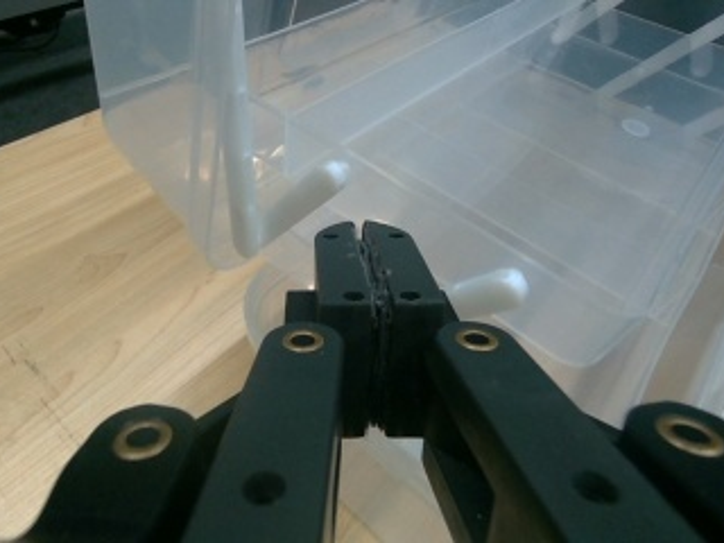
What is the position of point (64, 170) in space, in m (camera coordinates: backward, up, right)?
(-0.401, 0.087, -0.255)

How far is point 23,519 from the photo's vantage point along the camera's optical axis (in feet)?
0.765

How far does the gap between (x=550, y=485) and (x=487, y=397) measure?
0.050ft

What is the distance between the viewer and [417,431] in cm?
9.2

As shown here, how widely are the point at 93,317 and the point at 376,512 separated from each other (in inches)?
8.52

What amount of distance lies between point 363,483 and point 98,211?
0.287 meters

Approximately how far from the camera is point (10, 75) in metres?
1.567

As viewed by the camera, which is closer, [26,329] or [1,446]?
[1,446]

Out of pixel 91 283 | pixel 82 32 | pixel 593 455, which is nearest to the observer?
pixel 593 455

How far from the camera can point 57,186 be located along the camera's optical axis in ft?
1.267

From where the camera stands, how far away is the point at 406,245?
0.113m

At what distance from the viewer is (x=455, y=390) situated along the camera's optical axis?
7.1 cm

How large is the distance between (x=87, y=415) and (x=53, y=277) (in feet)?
0.373

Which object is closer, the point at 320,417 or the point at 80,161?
the point at 320,417

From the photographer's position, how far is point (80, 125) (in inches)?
17.43

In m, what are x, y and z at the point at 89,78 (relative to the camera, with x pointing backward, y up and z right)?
(-1.630, 0.674, -0.948)

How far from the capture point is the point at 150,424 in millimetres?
61

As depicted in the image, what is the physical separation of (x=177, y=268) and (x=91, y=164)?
148mm

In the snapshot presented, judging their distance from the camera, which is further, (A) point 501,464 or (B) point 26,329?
(B) point 26,329

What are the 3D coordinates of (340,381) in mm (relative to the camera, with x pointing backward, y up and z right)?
(-69, -15, -3)

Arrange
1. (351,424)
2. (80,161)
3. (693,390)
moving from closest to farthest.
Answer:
(351,424) → (693,390) → (80,161)

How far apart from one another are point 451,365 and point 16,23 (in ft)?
7.437

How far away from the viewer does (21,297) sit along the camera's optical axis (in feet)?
1.032
